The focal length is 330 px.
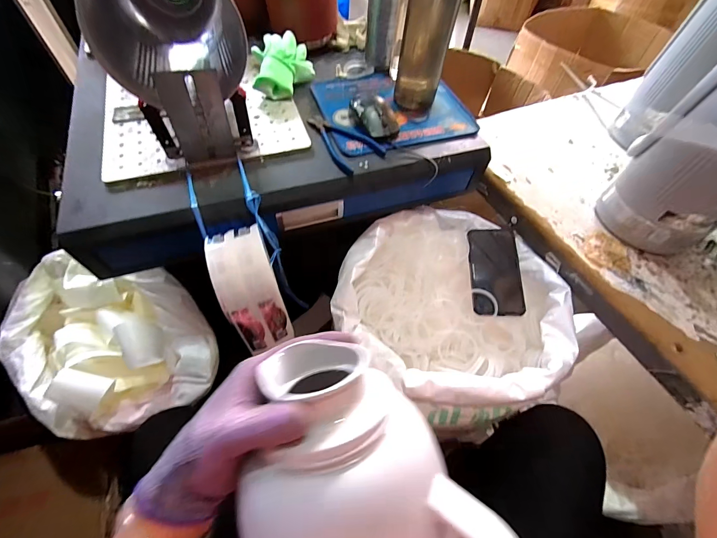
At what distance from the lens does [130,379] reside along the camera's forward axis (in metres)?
0.607

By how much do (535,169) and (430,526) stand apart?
64.6 centimetres

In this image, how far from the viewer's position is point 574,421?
494 millimetres

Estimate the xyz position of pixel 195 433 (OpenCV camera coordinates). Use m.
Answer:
(-0.111, 0.112, 0.224)

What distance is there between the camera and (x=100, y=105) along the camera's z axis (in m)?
0.516

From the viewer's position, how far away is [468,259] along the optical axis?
59.8cm

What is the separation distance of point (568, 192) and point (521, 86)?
798 millimetres

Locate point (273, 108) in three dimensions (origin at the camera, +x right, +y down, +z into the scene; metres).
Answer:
(-0.145, -0.274, 0.562)

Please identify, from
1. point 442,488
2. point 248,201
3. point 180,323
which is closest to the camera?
point 442,488

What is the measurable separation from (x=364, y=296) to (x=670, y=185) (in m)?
0.479

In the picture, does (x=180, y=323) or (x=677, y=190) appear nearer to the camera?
(x=677, y=190)

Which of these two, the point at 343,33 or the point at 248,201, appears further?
the point at 343,33

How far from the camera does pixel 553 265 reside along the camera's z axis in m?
0.563

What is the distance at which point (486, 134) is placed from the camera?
0.700 meters

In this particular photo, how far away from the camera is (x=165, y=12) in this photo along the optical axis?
539 mm

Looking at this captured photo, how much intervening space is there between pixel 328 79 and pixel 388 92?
0.120 metres

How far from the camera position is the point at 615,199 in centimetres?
55.4

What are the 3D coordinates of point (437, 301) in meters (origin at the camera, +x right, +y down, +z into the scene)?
(0.142, 0.058, 0.592)

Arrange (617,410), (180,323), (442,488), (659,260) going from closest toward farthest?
(442,488), (659,260), (180,323), (617,410)

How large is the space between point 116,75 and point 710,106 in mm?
718

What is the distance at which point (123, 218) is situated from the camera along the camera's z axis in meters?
0.434

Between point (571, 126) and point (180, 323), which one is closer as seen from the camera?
point (180, 323)

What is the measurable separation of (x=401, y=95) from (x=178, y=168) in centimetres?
39.0
